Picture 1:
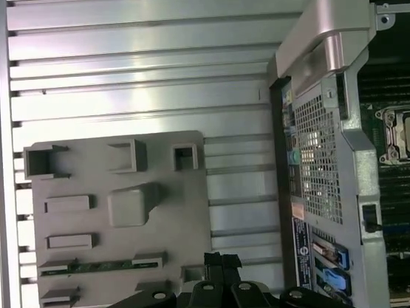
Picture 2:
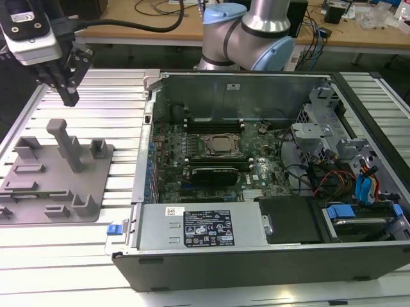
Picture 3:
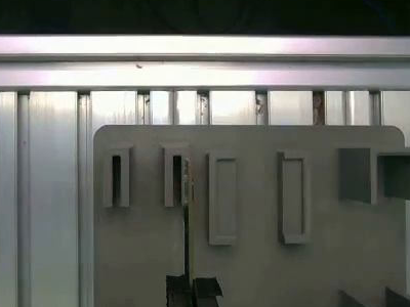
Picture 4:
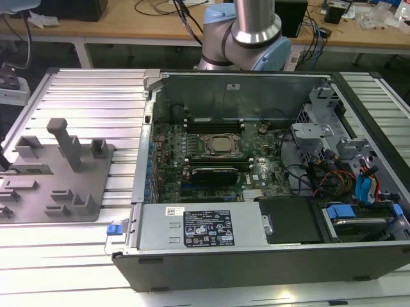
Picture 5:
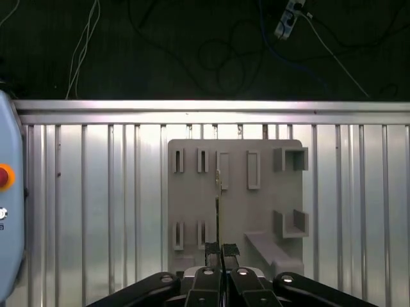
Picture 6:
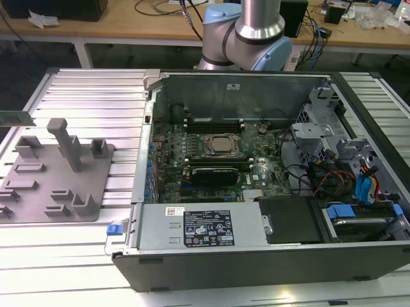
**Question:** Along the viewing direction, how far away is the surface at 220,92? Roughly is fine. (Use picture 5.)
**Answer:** 1221 mm

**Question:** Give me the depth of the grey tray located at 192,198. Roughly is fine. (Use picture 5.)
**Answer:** 383 mm

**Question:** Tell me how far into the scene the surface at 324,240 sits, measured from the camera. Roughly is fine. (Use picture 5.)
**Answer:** 401 mm

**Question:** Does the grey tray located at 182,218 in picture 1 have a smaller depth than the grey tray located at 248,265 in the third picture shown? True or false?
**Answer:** false

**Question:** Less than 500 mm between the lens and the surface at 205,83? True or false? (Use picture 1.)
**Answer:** true

